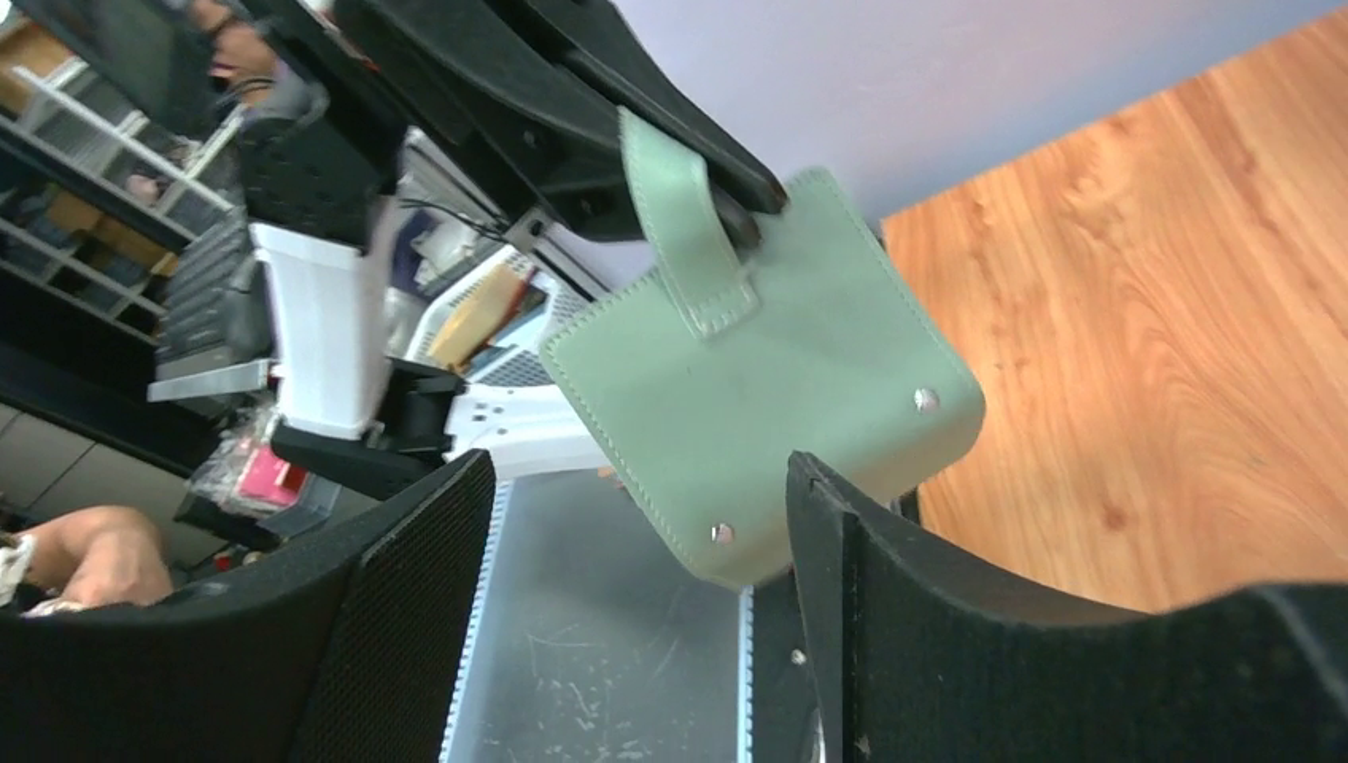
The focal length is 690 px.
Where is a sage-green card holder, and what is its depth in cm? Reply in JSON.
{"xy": [765, 353], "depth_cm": 20.4}
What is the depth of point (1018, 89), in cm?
58.2
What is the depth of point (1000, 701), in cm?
5.4
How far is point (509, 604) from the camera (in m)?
0.715
